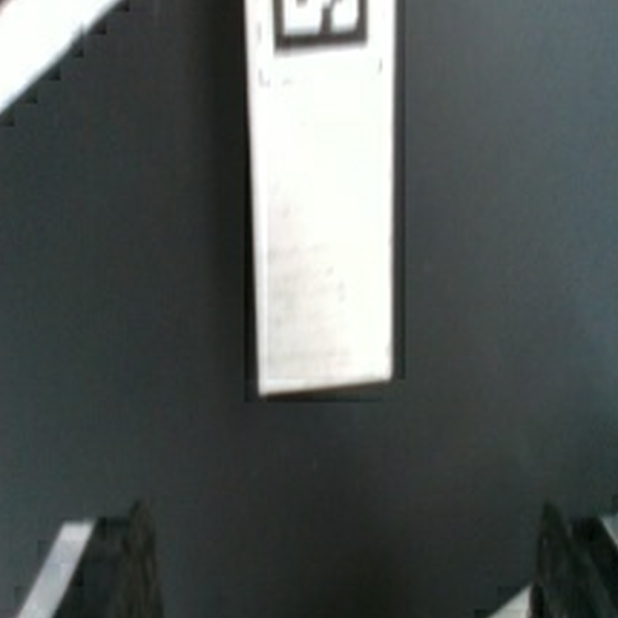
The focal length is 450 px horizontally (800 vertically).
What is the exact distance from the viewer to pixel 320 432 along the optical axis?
5.33 inches

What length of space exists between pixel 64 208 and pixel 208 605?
0.08 metres

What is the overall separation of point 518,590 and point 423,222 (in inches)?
2.95

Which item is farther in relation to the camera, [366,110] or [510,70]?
[510,70]

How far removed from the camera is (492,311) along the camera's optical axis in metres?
0.13

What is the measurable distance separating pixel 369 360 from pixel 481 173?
0.176 feet

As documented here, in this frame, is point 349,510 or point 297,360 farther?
point 349,510

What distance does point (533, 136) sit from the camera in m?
0.13

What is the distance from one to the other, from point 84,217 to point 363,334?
0.258 feet

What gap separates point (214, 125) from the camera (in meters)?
0.12

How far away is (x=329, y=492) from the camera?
138mm

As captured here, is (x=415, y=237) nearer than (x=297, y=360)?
No

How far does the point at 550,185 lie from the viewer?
0.429 ft

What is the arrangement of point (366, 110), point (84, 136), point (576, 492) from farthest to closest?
1. point (576, 492)
2. point (84, 136)
3. point (366, 110)

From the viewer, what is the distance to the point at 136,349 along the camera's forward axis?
0.13m

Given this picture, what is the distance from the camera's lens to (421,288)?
0.13 metres

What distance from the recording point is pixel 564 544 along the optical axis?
7.4cm

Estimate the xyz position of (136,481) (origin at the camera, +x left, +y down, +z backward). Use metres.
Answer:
(0.050, 0.028, -0.134)

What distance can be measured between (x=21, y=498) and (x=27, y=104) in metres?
0.06

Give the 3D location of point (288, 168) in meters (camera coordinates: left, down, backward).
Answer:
(0.004, -0.017, -0.095)

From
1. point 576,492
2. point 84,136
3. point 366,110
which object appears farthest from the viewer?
point 576,492

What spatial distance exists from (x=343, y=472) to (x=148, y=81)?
0.08 meters

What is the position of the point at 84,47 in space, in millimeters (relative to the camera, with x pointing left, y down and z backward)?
(58, -38, -119)
